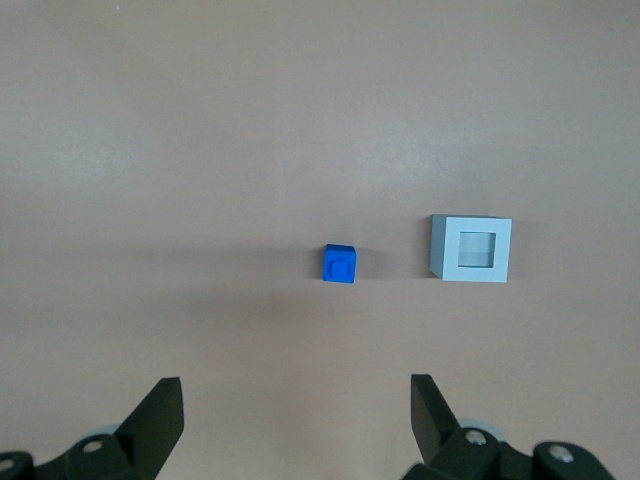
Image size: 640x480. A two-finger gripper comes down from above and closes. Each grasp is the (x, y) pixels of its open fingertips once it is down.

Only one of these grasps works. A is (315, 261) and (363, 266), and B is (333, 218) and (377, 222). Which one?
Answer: A

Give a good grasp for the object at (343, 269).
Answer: [[317, 261], [361, 265]]

